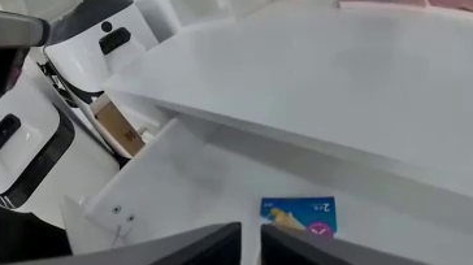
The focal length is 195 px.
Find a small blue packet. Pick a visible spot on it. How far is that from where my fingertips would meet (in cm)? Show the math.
Where the fingertips would meet: at (243, 224), depth ≈ 10.7 cm
Small blue packet: at (299, 216), depth ≈ 21.2 cm
Ahead = object depth − fingertip depth = 21.2 − 10.7 = 10.5 cm
Right of the fingertips ≈ 5.7 cm
Down from the fingertips ≈ 4.3 cm
Total distance = √(ahead² + right² + down²) = √(10.5² + 5.7² + 4.3²) = 12.7 cm
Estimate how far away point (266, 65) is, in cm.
26.3
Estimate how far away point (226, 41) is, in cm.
40.1
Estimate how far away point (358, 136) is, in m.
0.140
